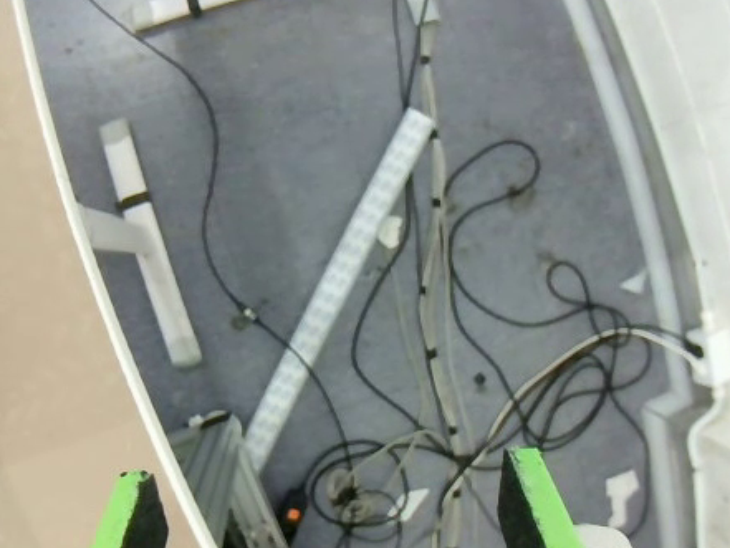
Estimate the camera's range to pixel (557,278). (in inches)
About 50.0 inches
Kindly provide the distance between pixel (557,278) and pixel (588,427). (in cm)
About 35.4 centimetres
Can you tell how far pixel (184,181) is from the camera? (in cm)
About 117.2 centimetres
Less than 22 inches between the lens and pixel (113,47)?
Nope
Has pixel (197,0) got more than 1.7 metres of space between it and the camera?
Nope
